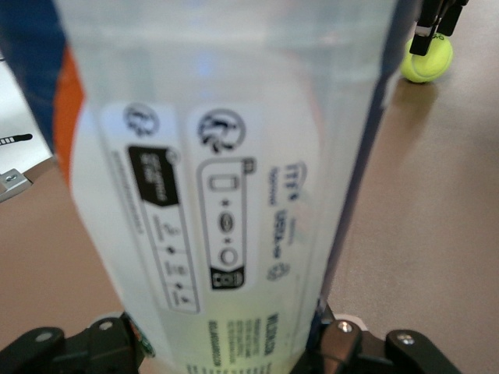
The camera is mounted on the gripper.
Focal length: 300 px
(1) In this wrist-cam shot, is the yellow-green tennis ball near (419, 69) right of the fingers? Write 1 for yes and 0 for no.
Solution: 1
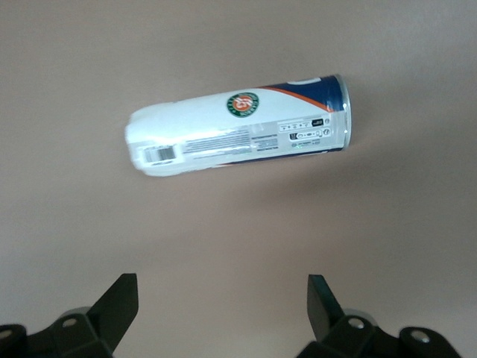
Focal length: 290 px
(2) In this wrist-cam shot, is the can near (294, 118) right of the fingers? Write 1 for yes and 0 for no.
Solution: 1
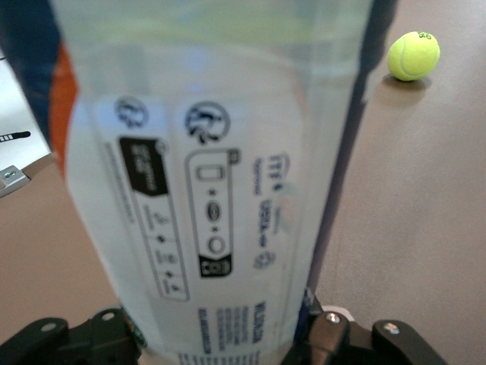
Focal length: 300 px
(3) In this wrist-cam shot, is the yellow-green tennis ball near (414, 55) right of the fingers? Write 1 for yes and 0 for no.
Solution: 1
